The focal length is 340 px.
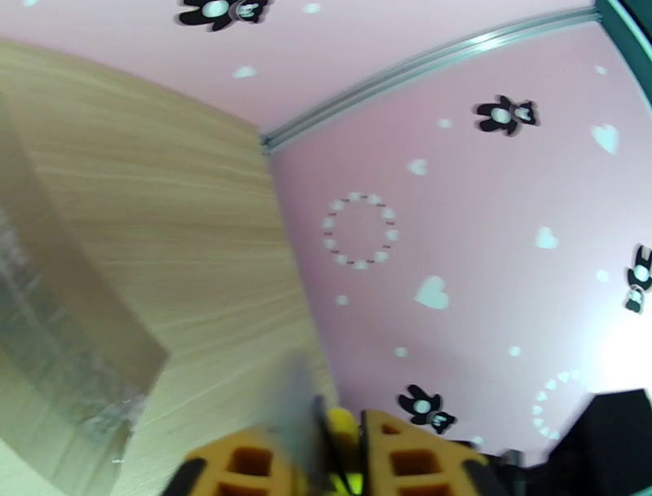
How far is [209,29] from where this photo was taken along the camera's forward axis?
42.7cm

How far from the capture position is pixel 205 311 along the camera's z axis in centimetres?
46.3

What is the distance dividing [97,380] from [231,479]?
0.488 feet

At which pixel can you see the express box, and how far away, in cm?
(56,327), 13.6 cm

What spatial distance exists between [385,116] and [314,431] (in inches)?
29.35

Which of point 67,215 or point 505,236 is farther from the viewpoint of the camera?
point 505,236

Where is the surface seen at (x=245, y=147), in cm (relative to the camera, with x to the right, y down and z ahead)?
(-18.2, -22.8, 69.8)

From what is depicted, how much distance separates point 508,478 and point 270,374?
0.466 m

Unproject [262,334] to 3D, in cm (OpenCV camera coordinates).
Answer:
(-11.4, 13.5, 55.5)

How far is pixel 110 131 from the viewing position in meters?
0.382

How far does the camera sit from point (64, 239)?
0.950 ft

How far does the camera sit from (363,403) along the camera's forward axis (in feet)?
2.444

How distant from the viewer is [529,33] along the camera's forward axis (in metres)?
0.546

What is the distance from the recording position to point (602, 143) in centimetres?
51.2

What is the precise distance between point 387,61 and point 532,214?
1.464ft

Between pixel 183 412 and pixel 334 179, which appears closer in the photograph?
pixel 183 412

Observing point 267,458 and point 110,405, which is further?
point 110,405

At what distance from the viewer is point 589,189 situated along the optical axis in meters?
0.535
